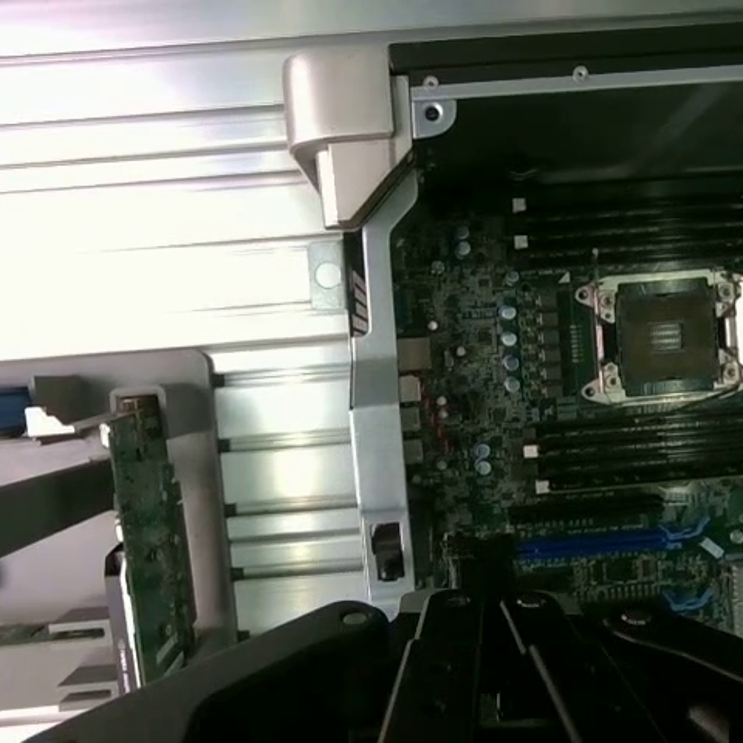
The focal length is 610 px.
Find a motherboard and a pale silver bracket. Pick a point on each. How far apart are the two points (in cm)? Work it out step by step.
Motherboard: pixel (652, 372), depth ≈ 35.2 cm
Pale silver bracket: pixel (349, 135), depth ≈ 20.0 cm
Offset across the image ≈ 16.9 cm
Depth offset = 35.2 − 20.0 = 15.2 cm
Distance = √(offset across the image² + depth offset²) = √(16.9² + 15.2²) = 22.7 cm
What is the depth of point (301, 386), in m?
0.37
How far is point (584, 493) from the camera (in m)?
0.35
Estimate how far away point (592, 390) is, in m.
0.35
